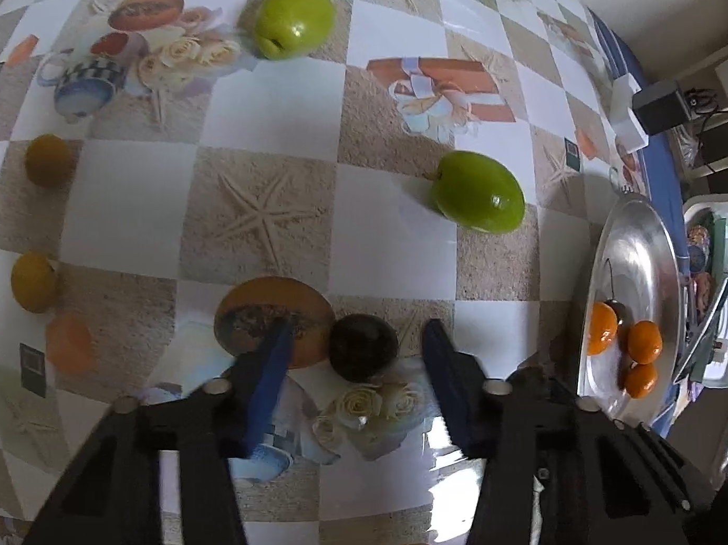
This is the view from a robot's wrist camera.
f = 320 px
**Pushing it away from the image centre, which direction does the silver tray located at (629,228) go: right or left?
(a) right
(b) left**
(a) right

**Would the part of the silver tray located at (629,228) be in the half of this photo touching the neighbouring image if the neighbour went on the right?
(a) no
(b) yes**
(b) yes

